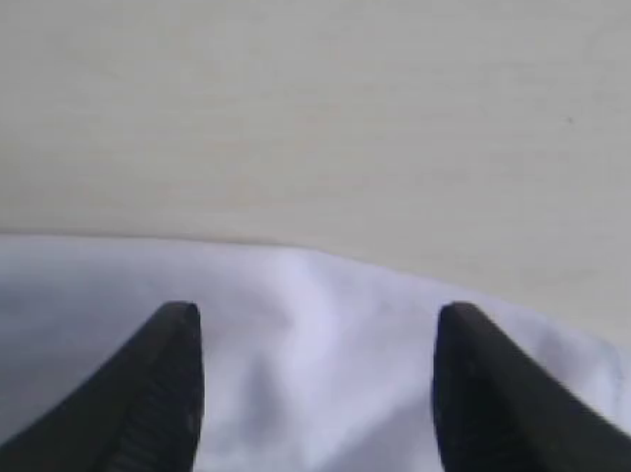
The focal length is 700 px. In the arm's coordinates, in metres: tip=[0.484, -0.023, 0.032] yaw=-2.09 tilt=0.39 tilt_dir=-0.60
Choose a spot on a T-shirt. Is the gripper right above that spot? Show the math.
T-shirt: pixel (318, 402)
Spot straight below the gripper: (300, 294)
Gap right in the picture ≈ 0.005 m
Gap up in the picture ≈ -0.026 m
Picture right, in the arm's axes = (cos(yaw), sin(yaw)) = (cos(-2.09), sin(-2.09)) = (-0.496, -0.868)
Picture up, in the arm's axes = (-sin(yaw), cos(yaw)) = (0.868, -0.496)
Move = gap right × picture right + gap up × picture up = 0.005 × (-0.496, -0.868) + (-0.026) × (0.868, -0.496) = (-0.025, 0.009) m
Goal = tip + move = (0.484, -0.023) + (-0.025, 0.009) = (0.459, -0.014) m
Distance to move = √((-0.025)² + 0.009²) = 0.027 m
Lined up (within 0.02 m)? 0.027 ≥ 0.02, so no
